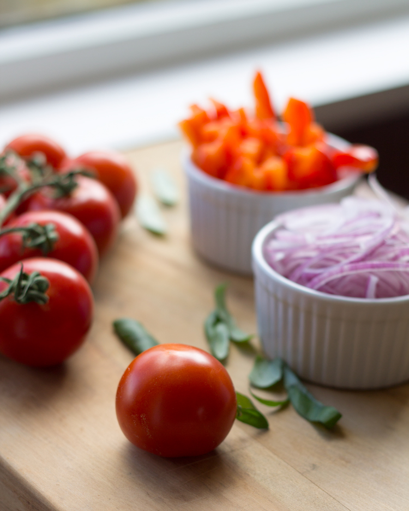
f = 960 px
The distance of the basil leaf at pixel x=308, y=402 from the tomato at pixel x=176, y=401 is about 69 mm.
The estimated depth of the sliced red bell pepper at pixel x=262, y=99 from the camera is 520 mm.
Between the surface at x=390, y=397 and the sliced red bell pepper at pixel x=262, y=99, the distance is 183 mm.
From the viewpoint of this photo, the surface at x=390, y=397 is 427 mm away.
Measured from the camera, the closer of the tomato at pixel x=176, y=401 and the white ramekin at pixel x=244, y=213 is the tomato.
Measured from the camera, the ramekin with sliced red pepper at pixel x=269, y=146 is 499 mm away.
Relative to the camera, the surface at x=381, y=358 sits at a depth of 423 mm.
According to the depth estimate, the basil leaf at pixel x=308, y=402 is 418 mm from the camera.
